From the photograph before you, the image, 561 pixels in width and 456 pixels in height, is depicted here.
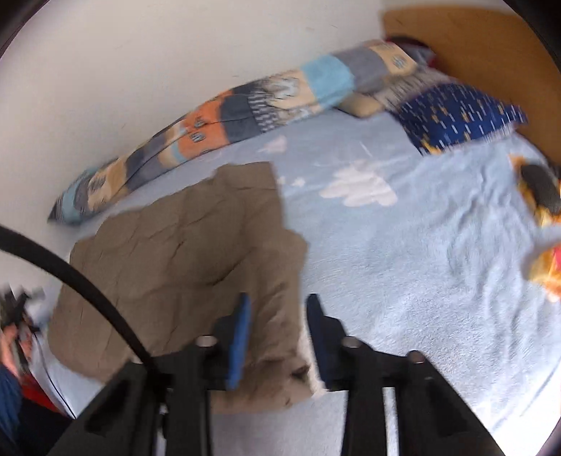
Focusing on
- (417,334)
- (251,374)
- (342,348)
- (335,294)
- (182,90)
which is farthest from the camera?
(182,90)

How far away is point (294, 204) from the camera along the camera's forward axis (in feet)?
1.241

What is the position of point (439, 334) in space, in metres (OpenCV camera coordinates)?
(0.166, 0.106, 0.165)

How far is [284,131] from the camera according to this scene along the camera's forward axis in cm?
64.1

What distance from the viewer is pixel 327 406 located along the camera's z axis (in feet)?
0.517

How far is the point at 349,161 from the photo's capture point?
16.80 inches

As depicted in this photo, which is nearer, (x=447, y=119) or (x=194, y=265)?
(x=194, y=265)

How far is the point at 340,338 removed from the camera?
3.03 inches

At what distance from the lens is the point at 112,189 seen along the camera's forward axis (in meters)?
0.744

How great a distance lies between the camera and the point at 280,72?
2.979 feet

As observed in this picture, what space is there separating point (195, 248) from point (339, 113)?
63.5 cm

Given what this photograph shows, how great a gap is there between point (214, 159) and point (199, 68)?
0.653 meters

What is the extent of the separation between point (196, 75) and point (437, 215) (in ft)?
3.821

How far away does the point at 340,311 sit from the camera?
0.225m

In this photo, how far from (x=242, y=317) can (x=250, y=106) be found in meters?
0.678

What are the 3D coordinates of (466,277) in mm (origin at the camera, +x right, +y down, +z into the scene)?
(225, 55, 193)

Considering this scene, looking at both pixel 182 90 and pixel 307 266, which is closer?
pixel 307 266

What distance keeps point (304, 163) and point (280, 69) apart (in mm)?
781

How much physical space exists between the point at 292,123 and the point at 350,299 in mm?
594

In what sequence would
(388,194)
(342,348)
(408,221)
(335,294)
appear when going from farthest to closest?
(388,194)
(408,221)
(335,294)
(342,348)

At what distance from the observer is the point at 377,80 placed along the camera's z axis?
488 mm

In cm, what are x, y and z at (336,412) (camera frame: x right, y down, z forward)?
(5.5, 17.3, 15.1)

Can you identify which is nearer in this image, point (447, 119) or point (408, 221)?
point (408, 221)
